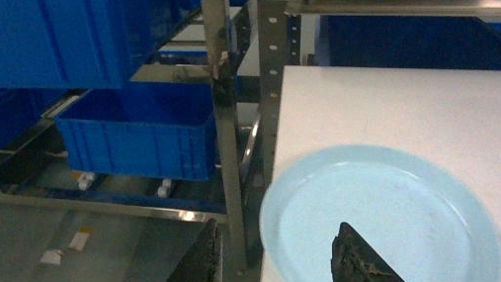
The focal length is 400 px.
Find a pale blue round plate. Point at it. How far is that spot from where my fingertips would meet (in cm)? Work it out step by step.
Where the fingertips would meet: at (275, 235), depth ~ 10.1 cm
Pale blue round plate: at (381, 235), depth ~ 33.2 cm
Forward = object depth - fingertip depth = 33.2 - 10.1 = 23.1 cm
Right of the fingertips ~ 11.0 cm
Down from the fingertips ~ 5.3 cm
Total distance = sqrt(forward**2 + right**2 + down**2) = sqrt(23.1**2 + 11.0**2 + 5.3**2) = 26.1 cm
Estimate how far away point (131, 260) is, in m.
1.234
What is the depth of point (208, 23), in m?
0.654
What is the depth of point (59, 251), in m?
1.281
